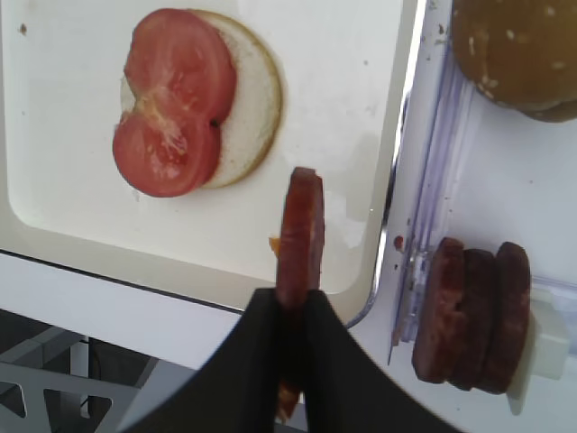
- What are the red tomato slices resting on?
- A pale, round bun piece
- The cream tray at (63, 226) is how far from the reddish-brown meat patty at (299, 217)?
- 23 cm
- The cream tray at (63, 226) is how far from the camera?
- 28 cm
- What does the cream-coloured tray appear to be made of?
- It appears to be made of smooth, hard plastic.
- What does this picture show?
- A close-up view from above shows a cream tray holding tomato slices on a pale round bun piece, with a reddish-brown patty held over it and more patties and a brown bun off to the right.
